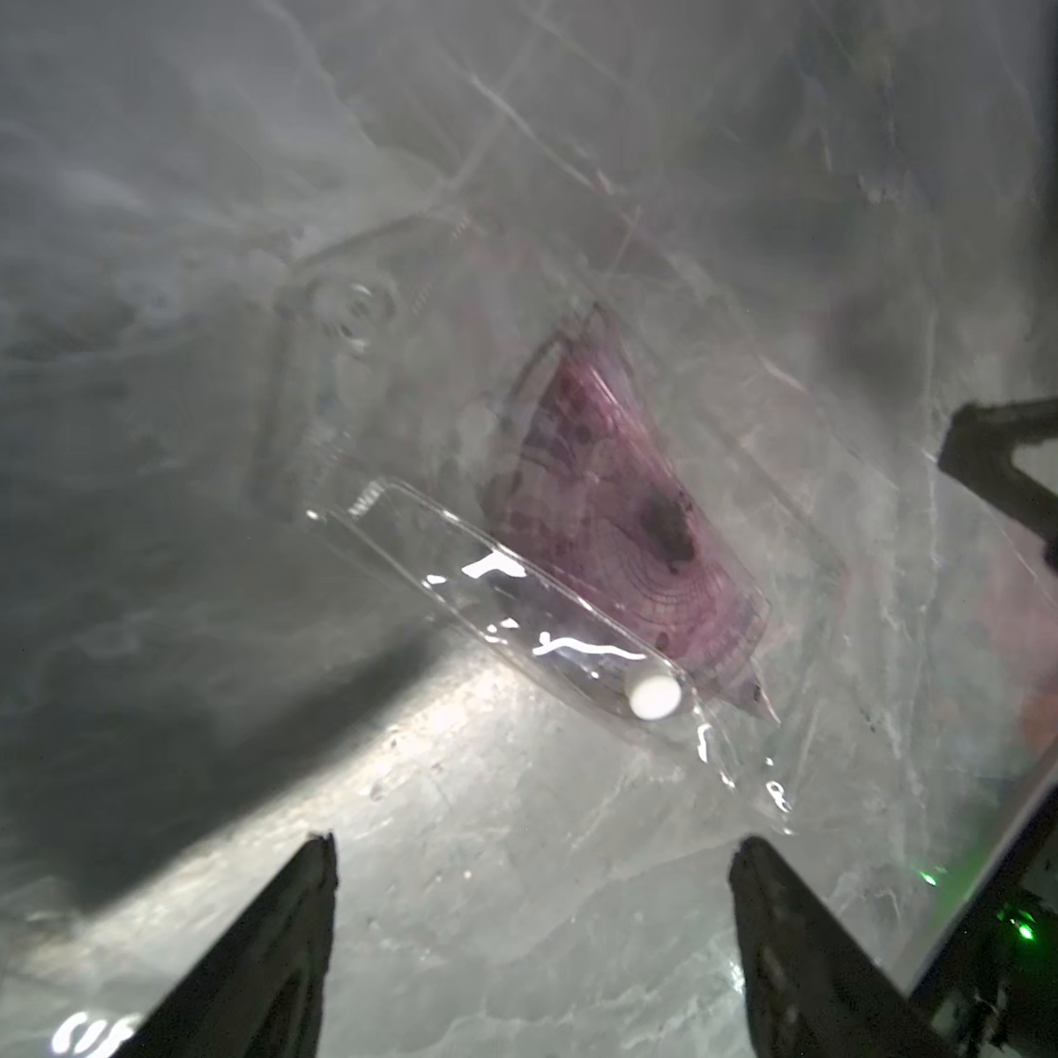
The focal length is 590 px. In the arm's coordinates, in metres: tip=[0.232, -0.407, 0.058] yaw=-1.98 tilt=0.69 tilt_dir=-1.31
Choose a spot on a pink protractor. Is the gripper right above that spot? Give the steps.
Pink protractor: pixel (594, 512)
Going straight down, the gripper lands at: (438, 762)
Gap right in the image: about 0.042 m
Gap up in the image: about 0.052 m
Image right, in the arm's axes = (cos(yaw), sin(yaw)) = (cos(-1.98), sin(-1.98)) = (-0.398, -0.917)
Image up, in the arm's axes = (-sin(yaw), cos(yaw)) = (0.917, -0.398)
Move = gap right * image right + gap up * image up = 0.042 * (-0.398, -0.917) + 0.052 * (0.917, -0.398) = (0.031, -0.059) m
Goal = tip + move = (0.232, -0.407) + (0.031, -0.059) = (0.263, -0.466) m
Distance to move = sqrt(0.031^2 + (-0.059)^2) = 0.067 m
Lined up (within 0.02 m)? 0.067 >= 0.02, so no
